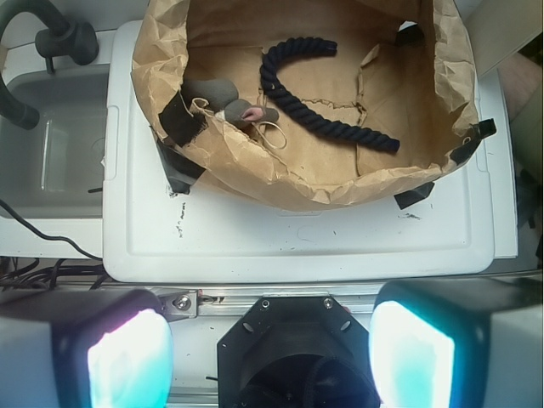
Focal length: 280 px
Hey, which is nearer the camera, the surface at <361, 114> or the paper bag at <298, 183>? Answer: the paper bag at <298, 183>
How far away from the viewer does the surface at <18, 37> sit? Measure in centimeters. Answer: 32.4 cm
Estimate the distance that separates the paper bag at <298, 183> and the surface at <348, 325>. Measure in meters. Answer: 0.181 m
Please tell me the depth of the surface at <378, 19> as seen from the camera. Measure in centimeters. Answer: 28.2 cm
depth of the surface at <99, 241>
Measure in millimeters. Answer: 303 mm
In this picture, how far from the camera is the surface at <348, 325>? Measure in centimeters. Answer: 26.8 cm
